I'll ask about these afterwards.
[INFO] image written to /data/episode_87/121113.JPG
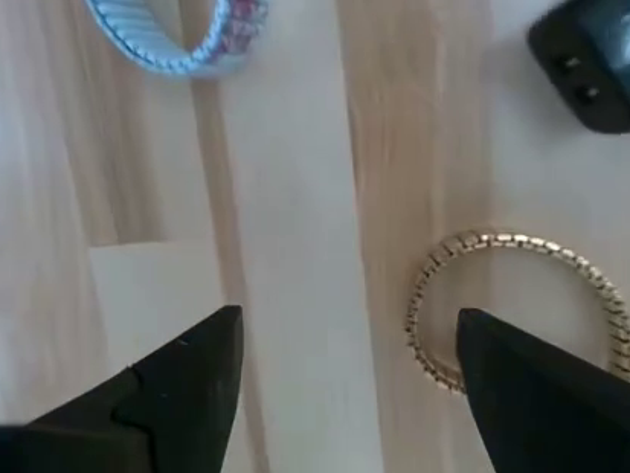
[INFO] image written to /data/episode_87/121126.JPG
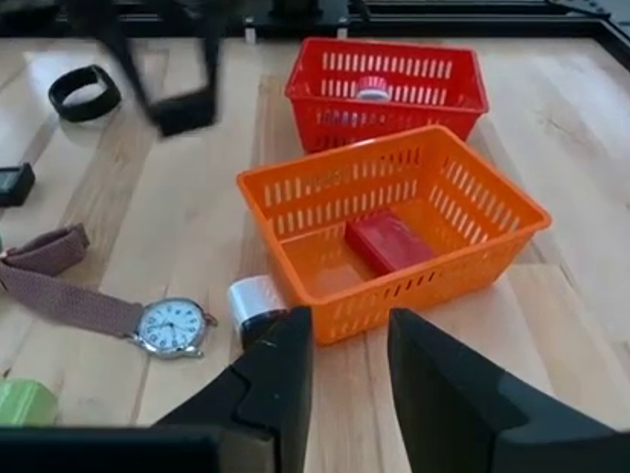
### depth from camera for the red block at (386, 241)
32.3 cm

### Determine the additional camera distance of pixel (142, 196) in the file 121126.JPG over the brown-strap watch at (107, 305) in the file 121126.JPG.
8.4 cm

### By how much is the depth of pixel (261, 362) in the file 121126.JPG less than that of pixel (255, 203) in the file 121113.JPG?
7.1 cm

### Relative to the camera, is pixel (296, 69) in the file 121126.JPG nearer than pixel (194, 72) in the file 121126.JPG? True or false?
true

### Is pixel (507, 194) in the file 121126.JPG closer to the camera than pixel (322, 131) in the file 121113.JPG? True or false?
false

